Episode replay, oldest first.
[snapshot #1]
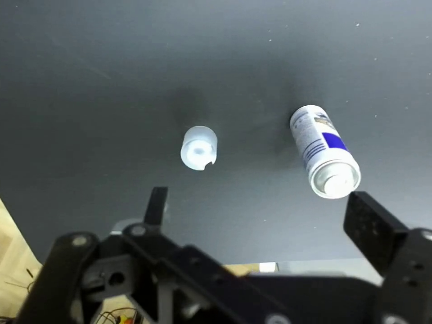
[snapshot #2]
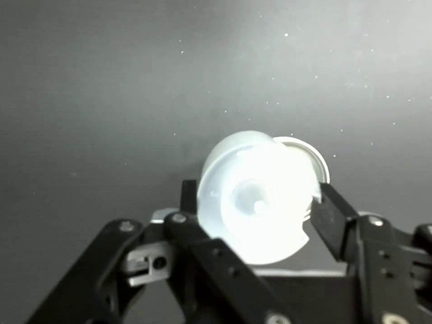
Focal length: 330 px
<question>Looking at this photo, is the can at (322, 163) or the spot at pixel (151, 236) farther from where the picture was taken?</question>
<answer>the can at (322, 163)</answer>
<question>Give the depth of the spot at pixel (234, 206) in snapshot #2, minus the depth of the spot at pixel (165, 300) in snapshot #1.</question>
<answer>7.6 cm</answer>
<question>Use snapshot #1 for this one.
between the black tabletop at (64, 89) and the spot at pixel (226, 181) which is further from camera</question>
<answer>the spot at pixel (226, 181)</answer>
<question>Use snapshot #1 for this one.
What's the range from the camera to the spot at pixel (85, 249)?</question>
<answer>~10.0 cm</answer>
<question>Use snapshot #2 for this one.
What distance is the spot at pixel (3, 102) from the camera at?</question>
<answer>~37.4 cm</answer>
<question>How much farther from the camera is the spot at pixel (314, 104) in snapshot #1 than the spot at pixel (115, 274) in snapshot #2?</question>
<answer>45.4 cm</answer>
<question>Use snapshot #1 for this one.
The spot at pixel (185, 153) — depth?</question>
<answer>~54.5 cm</answer>
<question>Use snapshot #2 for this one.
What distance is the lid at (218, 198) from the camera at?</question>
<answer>~17.2 cm</answer>
